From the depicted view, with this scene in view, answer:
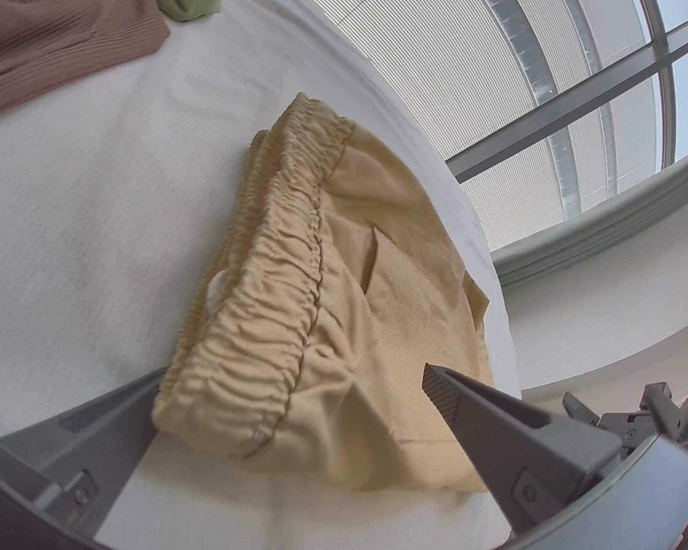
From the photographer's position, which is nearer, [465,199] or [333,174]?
[333,174]

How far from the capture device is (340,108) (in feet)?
0.930

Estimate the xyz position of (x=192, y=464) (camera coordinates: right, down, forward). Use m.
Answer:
(-0.052, 0.072, 0.071)

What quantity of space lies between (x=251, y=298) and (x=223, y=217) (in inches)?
2.70

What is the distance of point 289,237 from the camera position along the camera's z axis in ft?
0.273

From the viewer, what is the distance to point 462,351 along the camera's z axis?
0.249 meters

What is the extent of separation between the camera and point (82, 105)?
62 millimetres

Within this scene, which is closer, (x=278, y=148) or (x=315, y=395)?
(x=315, y=395)

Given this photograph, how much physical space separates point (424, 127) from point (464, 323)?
4.173 ft

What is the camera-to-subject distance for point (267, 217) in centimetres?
7.9

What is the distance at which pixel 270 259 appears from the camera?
0.076 m

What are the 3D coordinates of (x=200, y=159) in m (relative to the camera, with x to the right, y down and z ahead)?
(-0.075, -0.061, 0.112)

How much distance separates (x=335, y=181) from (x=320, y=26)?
60.2 cm

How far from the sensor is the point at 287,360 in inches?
2.77

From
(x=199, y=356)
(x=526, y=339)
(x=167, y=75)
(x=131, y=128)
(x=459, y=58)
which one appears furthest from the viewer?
(x=526, y=339)

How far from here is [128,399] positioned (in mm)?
52

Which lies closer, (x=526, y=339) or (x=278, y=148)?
(x=278, y=148)

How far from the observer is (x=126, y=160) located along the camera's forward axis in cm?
7.9

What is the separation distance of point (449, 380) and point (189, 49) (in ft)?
0.837

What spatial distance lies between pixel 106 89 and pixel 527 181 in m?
1.765

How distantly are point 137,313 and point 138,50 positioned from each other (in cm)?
15.5

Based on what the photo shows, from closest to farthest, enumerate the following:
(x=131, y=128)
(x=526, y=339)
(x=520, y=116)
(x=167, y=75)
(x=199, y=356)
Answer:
(x=199, y=356) → (x=131, y=128) → (x=167, y=75) → (x=520, y=116) → (x=526, y=339)

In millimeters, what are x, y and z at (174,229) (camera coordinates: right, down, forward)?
(-73, -19, 93)
